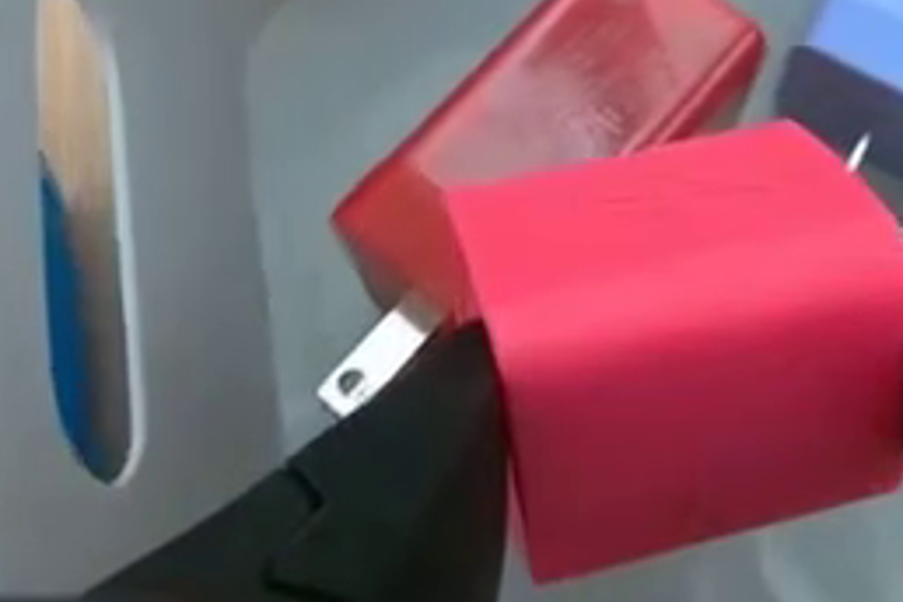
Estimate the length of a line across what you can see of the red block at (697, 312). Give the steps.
Physical size ≈ 3.7 cm
Edges: (660, 147), (746, 526)
Size in the image = √((746 - 660)² + (526 - 147)²) = 389 px
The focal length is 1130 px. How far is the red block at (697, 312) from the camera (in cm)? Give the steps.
Depth = focal length · physical size / size in the image = 1130 · 3.7 / 389 = 10.7 cm
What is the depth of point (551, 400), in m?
0.096
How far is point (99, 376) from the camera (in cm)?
17.9
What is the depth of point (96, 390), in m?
0.178
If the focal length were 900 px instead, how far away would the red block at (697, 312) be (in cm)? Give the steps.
Depth = focal length · physical size / size in the image = 900 · 3.7 / 389 = 8.6 cm
